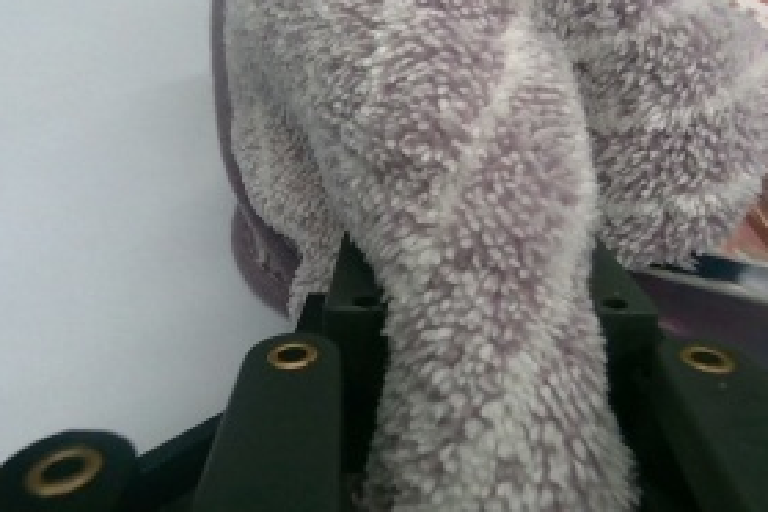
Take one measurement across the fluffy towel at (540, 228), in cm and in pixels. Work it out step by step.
Real size ≈ 7.5 cm
Edges: (276, 228), (730, 228)
Apparent size = 730 - 276 = 454 px
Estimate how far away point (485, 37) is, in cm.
7.9
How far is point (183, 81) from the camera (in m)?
0.196
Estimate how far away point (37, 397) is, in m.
0.125
